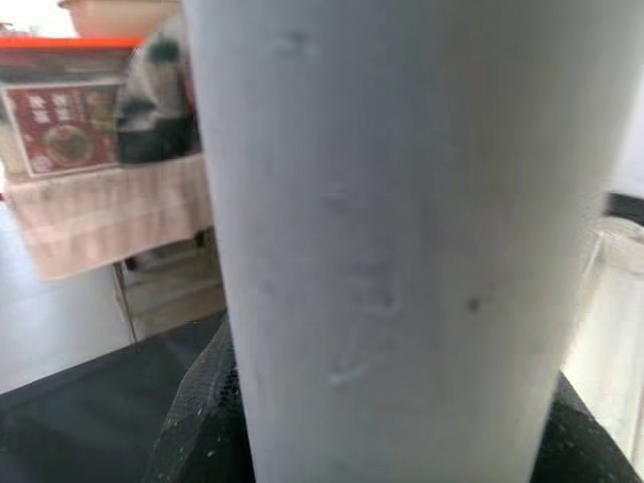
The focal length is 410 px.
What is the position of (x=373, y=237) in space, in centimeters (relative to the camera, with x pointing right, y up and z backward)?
(0.6, 0.0, -4.4)

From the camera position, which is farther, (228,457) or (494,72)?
(228,457)

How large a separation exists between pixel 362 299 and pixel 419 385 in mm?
15

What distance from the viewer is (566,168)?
4.6 centimetres

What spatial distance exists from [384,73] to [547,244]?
29 millimetres

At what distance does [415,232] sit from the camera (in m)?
0.044

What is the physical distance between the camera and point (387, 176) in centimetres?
4.1

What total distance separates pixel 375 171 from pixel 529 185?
18 millimetres

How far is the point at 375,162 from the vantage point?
4.1 centimetres

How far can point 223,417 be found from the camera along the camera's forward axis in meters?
0.062

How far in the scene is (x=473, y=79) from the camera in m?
0.038

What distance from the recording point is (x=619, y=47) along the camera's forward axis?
4.4 cm

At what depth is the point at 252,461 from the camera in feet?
0.207

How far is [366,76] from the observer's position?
38 millimetres

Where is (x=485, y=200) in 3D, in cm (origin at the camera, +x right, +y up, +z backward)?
(1.7, 0.4, -4.4)

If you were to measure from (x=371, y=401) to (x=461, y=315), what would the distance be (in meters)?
0.017

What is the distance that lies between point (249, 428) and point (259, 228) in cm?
3.3

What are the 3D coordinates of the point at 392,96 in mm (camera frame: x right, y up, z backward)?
(7, 13, -39)
